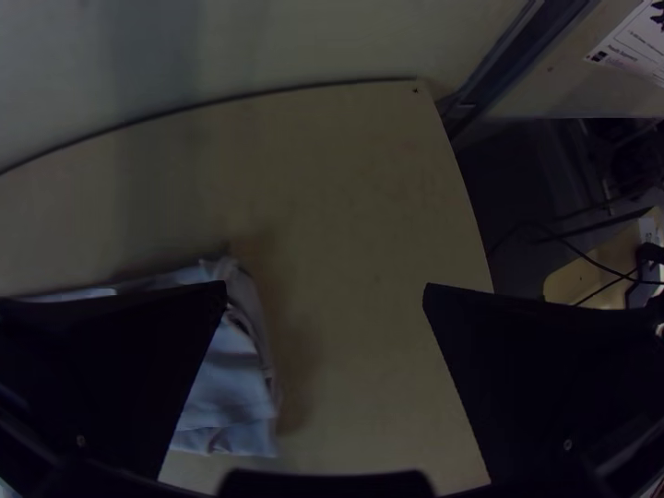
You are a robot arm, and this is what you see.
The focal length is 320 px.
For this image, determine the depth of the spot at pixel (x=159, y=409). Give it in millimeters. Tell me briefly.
I'd estimate 67 mm.
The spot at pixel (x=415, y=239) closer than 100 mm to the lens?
no
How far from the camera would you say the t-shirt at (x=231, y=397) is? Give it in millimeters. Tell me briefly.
Looks like 273 mm.
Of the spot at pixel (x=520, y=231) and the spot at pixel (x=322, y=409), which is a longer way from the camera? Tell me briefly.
That would be the spot at pixel (x=520, y=231).
